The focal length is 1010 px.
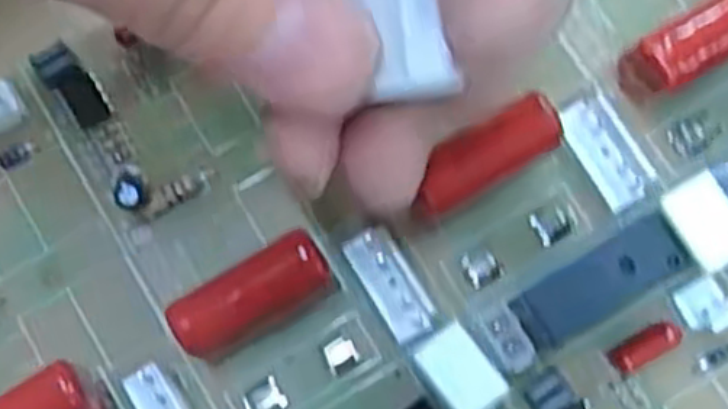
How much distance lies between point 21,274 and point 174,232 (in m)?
0.029

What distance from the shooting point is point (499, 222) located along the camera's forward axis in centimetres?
18.3

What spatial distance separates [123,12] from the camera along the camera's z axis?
0.118 m

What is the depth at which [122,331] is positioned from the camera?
0.181 meters

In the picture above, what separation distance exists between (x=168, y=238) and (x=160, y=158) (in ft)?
0.049

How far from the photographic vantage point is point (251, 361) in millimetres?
179

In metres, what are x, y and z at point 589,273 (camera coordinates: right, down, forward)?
(0.035, 0.011, 0.157)

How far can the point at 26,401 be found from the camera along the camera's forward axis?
0.532ft

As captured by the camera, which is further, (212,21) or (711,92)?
(711,92)

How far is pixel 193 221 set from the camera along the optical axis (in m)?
0.185

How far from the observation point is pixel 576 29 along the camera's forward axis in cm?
18.7

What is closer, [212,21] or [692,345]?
[212,21]

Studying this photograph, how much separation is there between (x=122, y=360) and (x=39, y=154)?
0.134 ft

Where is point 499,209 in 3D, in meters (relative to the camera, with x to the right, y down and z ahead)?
(0.025, 0.001, 0.183)

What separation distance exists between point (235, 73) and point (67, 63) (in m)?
0.064

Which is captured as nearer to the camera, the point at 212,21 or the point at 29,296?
the point at 212,21

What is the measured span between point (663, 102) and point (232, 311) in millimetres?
87

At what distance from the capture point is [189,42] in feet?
0.411

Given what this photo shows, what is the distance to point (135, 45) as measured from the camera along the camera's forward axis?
0.188 m

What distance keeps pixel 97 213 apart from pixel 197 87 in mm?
30

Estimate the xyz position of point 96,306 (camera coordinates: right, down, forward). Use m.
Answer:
(-0.048, 0.018, 0.182)
